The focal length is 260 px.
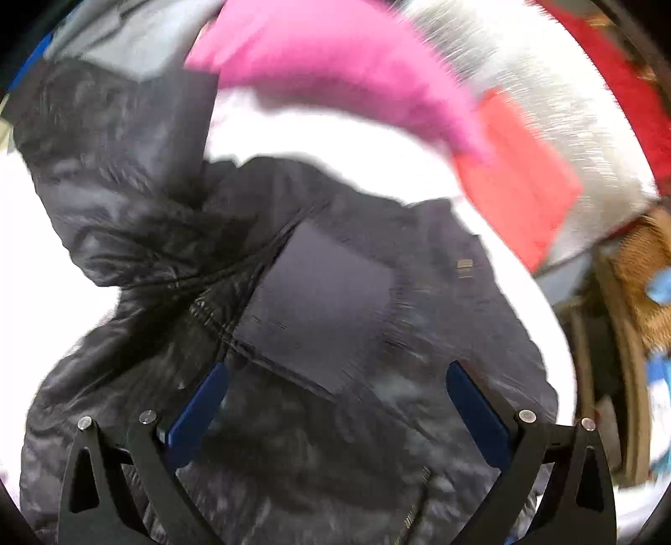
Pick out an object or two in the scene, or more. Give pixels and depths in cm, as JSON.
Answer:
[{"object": "jacket", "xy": [293, 293], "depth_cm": 15.9}]

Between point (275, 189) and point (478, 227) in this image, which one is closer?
point (275, 189)

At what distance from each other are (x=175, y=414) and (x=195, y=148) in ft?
0.51

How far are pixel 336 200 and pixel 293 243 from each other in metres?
0.07

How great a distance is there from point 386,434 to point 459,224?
302mm

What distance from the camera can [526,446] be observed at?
46mm

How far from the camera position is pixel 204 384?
83mm

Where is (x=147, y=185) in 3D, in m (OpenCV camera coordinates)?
(-0.106, -0.057, 0.109)

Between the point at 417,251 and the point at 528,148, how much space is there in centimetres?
64.3

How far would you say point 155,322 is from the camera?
10.9 centimetres

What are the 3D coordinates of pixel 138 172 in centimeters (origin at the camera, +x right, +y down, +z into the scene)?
(-11.7, -6.8, 10.9)

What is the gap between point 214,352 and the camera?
12.2 centimetres

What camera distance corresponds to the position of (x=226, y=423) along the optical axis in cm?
10.9

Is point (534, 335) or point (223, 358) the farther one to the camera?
point (534, 335)

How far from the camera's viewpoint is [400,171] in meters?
0.32

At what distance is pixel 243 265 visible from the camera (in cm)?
14.8

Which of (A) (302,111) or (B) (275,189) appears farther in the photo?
(A) (302,111)

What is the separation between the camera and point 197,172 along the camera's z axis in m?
0.14
